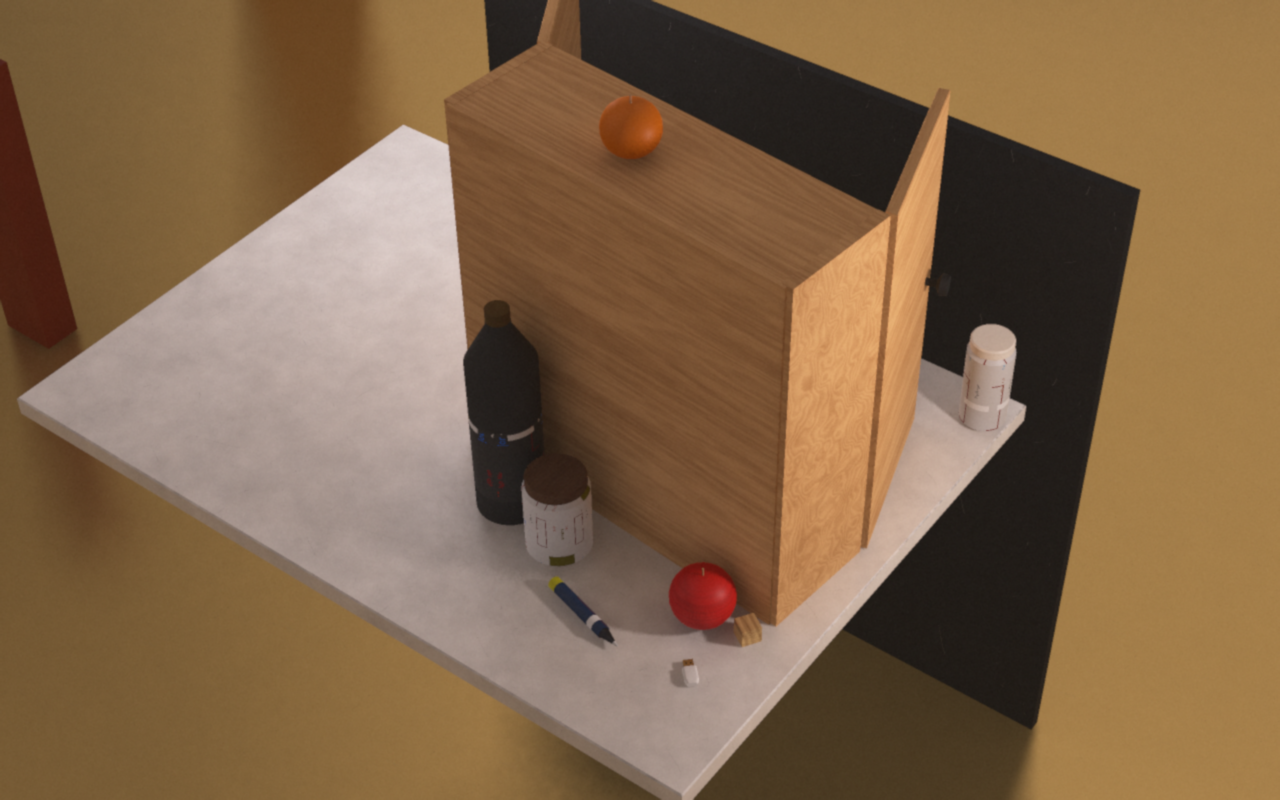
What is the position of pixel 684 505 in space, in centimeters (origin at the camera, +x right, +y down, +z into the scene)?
(5.2, 12.2, 235.1)

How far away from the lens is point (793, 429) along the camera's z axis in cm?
215.5

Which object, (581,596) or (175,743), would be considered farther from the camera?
(175,743)

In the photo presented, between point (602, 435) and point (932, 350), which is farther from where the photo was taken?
point (932, 350)

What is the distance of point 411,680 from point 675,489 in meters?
1.245

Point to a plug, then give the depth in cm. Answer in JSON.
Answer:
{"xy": [690, 673], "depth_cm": 229.6}

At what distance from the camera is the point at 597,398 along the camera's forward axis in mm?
2360

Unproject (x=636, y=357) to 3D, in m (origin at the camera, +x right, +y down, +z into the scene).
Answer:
(-0.004, -0.047, 2.259)

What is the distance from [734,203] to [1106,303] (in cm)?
82.2

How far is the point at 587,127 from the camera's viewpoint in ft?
7.282

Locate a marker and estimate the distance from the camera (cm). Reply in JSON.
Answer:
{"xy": [581, 609], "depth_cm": 236.1}

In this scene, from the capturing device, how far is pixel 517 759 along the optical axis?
3.328m

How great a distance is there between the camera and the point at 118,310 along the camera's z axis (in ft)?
13.710

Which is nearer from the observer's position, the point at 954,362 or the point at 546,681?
the point at 546,681

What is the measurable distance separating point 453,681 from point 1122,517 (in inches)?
49.54

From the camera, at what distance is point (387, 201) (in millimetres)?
2965

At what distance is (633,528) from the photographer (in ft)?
8.061

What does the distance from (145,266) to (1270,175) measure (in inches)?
96.56

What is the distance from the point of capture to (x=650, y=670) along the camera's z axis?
7.588ft
